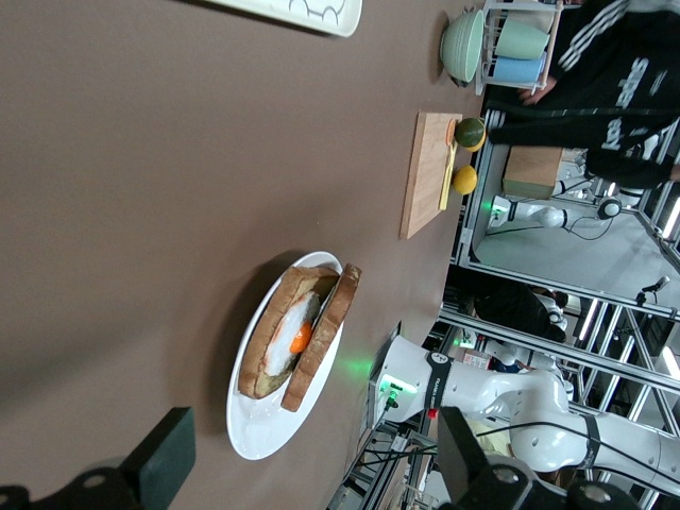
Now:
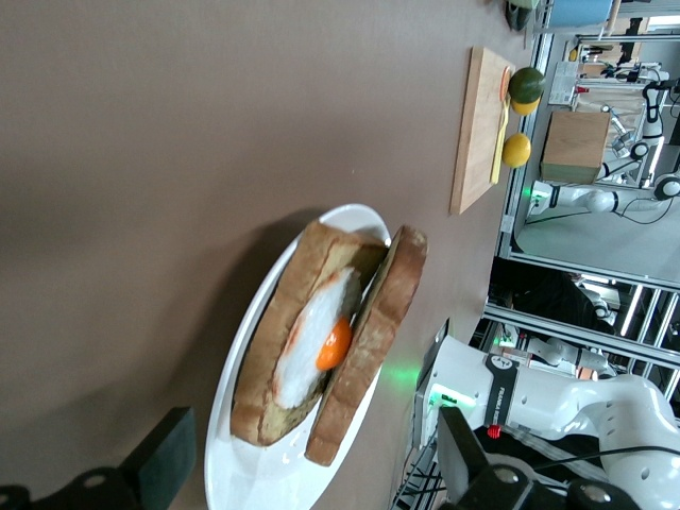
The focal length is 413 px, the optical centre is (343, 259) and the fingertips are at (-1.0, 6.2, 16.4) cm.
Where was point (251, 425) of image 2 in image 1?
[250, 384]
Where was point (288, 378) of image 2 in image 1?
[273, 357]
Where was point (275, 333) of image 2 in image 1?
[267, 330]
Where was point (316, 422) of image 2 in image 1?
[288, 385]
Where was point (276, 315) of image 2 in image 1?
[268, 319]
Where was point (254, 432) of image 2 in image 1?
[251, 389]
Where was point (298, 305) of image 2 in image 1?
[280, 314]
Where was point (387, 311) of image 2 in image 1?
[332, 319]
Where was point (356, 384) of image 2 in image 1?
[313, 361]
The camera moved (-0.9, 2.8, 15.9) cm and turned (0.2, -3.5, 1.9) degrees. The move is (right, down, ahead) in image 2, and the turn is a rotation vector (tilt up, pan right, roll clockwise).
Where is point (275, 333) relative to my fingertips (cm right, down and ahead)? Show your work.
Same point in image 1: (267, 330)
Lens distortion: small
Corrected for the turn = (267, 330) rotated by (-0.2, 3.5, -1.9) degrees = (295, 333)
Disparity in x = 295 - 275 = 20 px
Pixels from centre = 295 - 343 = -48 px
Depth = (focal length × move right - pixels from centre × move ahead) / disparity = (413 × (-0.9) - (-48) × 15.9) / 20 = (-371.7 - (-763.2)) / 20 = 391.5 / 20 = 19.6 cm
Right of the camera = (x - centre x) × depth / focal length = (275 - 343) × 19.6 / 413 = -3.2 cm
Down from the camera = (y - centre y) × depth / focal length = (333 - 259) × 19.6 / 413 = 3.5 cm
From the fingertips = (right, down, depth) - fingertips = (-3.2, 3.5, 19.6) - (-1.0, 6.2, 16.4) = (-2.2, -2.7, 3.2) cm
Is that point where the fingertips would close? no
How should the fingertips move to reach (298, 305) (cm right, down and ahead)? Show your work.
Same point in image 1: (280, 314)
Lens distortion: small, but there's too little parallax to triangulate reliably
Depth ≈ 20.3 cm
Right of the camera = (x - centre x) × depth / focal length = (298 - 343) × 20.3 / 413 = -2.2 cm
Down from the camera = (y - centre y) × depth / focal length = (305 - 259) × 20.3 / 413 = 2.3 cm
From the fingertips = (right, down, depth) - fingertips = (-2.2, 2.3, 20.3) - (-1.0, 6.2, 16.4) = (-1.2, -3.9, 3.9) cm
Is that point where the fingertips would close? no
